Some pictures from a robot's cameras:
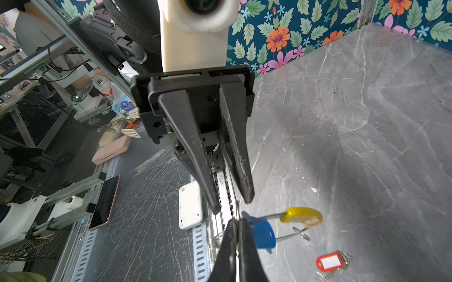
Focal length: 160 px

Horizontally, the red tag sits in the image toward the right.
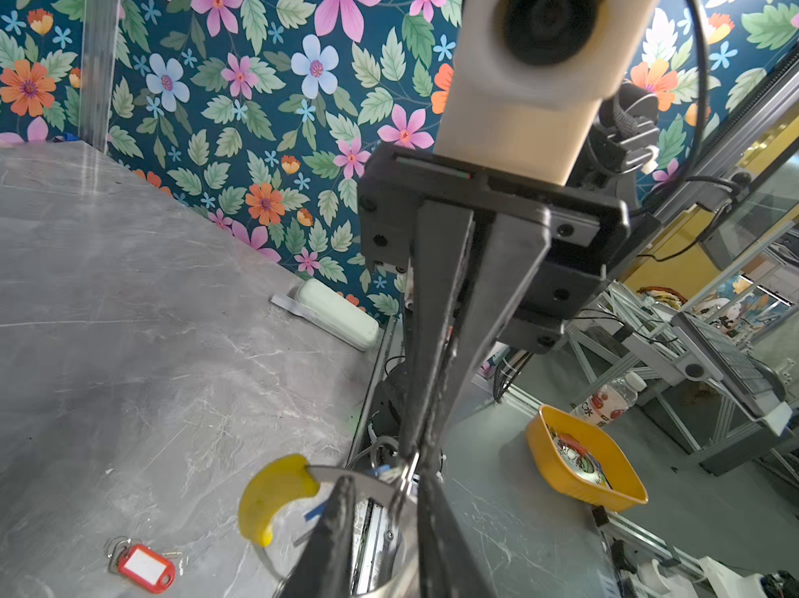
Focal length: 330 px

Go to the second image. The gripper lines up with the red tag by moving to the left.
